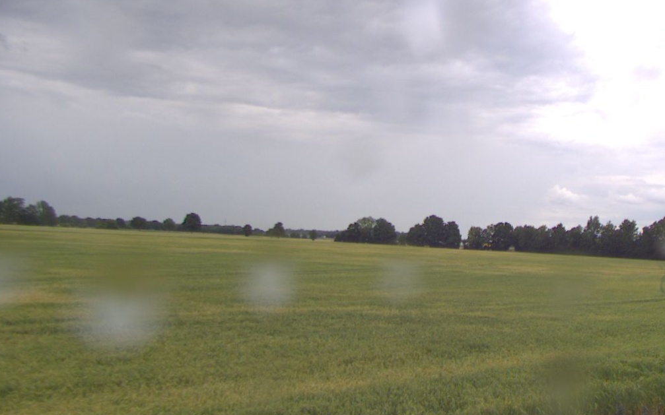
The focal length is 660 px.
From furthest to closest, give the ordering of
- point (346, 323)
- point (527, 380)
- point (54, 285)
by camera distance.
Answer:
point (54, 285) > point (346, 323) > point (527, 380)

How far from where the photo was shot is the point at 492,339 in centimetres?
1657

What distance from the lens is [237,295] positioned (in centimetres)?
2760

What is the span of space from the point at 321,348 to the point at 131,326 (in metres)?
5.99

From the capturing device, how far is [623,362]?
12.4 m

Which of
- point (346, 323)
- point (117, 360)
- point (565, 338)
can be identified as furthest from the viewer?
point (346, 323)

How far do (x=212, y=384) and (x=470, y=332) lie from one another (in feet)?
29.7

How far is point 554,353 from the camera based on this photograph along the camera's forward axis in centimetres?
1467

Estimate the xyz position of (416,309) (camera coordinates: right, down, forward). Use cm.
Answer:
(319, 372, 2452)

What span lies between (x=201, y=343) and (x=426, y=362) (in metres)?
4.92

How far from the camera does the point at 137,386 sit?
10.6 metres

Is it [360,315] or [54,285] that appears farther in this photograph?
[54,285]

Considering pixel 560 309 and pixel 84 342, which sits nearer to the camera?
pixel 84 342

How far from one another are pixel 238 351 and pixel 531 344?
747 centimetres

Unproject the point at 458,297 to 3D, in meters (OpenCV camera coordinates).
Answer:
(6.20, 4.23, 31.43)

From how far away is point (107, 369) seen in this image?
11.5 meters

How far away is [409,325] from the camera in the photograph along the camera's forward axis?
19.4 metres

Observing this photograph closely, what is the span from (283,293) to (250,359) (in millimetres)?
16756

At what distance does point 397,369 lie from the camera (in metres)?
12.3

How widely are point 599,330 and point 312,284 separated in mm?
19851

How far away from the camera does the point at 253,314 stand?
20.8 m

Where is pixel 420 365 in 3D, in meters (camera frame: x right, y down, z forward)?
(1.72, 2.99, 12.57)

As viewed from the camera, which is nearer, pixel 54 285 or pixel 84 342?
pixel 84 342
